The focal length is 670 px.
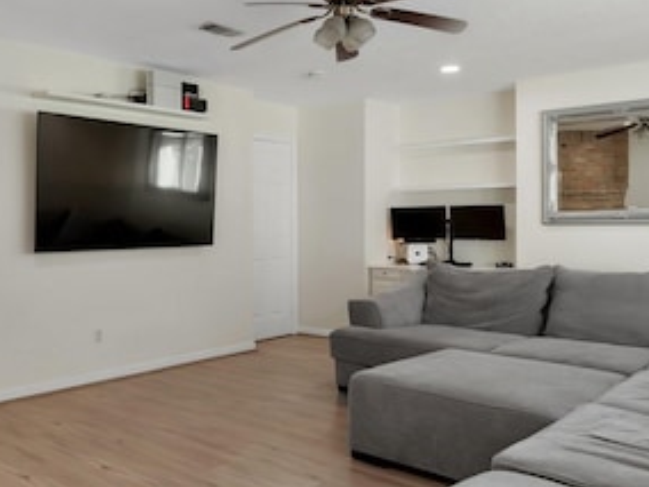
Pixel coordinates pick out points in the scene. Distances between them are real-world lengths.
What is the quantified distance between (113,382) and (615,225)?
13.1ft

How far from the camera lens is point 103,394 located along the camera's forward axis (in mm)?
4430

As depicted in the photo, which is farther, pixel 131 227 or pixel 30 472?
pixel 131 227

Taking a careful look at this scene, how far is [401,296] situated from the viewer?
16.0 feet

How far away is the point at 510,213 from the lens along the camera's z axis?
6188 millimetres

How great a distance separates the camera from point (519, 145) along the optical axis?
18.8 feet

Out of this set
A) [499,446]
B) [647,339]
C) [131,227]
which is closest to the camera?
[499,446]

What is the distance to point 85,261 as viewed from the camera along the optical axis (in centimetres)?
472

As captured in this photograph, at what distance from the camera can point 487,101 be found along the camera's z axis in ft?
20.7

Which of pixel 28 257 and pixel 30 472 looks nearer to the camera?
pixel 30 472

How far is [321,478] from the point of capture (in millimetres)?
3040

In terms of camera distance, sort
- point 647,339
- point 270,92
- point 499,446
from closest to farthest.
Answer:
point 499,446, point 647,339, point 270,92

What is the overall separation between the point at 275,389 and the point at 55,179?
6.81ft

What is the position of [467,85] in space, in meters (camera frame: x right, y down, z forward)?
(1.22, -1.37, 5.96)

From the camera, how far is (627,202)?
209 inches

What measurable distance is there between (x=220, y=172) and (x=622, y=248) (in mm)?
3270

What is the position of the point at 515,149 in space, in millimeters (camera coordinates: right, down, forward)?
(1656, -823, 6061)

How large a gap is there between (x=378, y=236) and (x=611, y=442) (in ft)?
14.8

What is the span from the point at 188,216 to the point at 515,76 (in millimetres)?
2899

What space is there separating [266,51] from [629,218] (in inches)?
119

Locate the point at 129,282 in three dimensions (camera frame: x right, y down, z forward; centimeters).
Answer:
(-152, 30, 503)

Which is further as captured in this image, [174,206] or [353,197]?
[353,197]

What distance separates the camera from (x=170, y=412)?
4.04 meters
